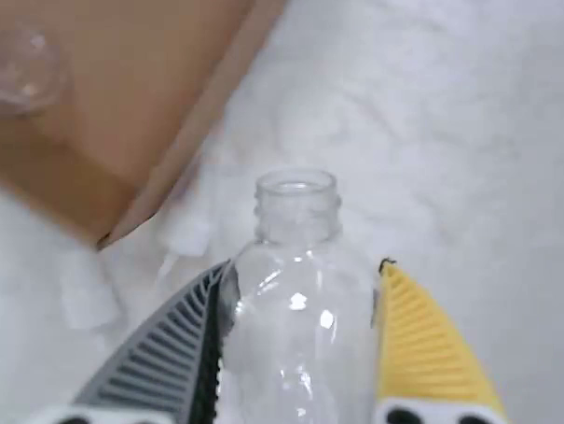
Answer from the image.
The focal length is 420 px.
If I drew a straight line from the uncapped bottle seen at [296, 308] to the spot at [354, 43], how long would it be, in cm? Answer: about 12.1 cm
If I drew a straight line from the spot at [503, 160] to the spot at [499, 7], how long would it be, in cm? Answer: about 6.1 cm
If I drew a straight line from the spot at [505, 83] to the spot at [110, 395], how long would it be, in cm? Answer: about 17.9 cm
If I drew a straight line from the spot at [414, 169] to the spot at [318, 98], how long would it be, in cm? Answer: about 5.2 cm
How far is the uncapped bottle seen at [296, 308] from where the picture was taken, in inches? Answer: about 4.2 in
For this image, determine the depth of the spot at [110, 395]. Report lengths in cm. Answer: about 8.0 cm
